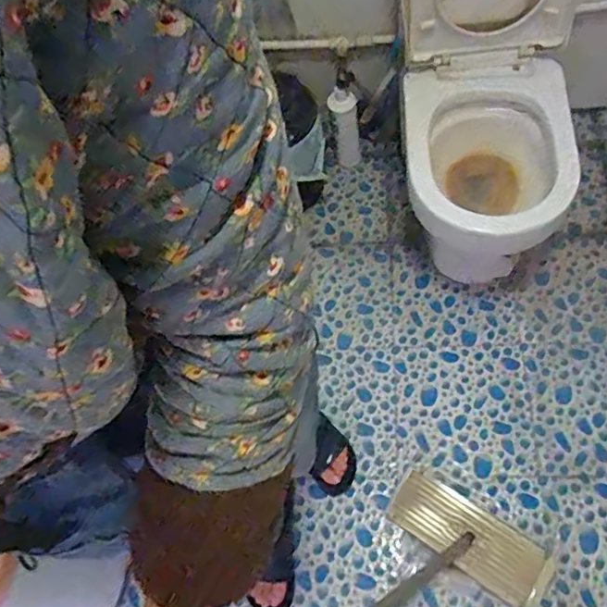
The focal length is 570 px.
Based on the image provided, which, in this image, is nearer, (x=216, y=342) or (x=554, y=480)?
(x=216, y=342)

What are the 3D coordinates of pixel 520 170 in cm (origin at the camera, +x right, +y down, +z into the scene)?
(53.5, -32.7, 133.9)

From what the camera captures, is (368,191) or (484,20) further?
(368,191)

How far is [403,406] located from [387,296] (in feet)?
0.996

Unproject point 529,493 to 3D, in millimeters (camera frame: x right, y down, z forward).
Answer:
(501, 418, 1235)

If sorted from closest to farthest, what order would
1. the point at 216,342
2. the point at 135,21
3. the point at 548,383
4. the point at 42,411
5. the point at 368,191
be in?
the point at 135,21
the point at 42,411
the point at 216,342
the point at 548,383
the point at 368,191

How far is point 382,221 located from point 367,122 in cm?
29.4

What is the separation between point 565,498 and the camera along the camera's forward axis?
1.217 meters

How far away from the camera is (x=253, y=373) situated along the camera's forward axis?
1.004 ft

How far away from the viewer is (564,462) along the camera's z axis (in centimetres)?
125.3

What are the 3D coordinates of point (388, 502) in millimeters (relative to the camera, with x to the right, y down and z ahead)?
(191, 439, 1270)

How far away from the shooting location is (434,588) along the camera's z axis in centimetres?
117.7

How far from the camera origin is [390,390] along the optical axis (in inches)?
54.41

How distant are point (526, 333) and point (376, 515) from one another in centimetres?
58.6

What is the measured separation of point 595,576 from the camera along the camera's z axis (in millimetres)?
1150

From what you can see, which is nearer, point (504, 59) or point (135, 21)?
point (135, 21)

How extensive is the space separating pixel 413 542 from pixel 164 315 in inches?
44.15

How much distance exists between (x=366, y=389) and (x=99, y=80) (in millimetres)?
1281

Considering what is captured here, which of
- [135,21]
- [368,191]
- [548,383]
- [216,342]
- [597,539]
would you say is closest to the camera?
[135,21]

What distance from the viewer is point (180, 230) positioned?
0.228 m

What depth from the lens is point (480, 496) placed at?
1.250 meters

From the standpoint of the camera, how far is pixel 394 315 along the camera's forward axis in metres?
1.480

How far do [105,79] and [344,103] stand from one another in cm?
149.7
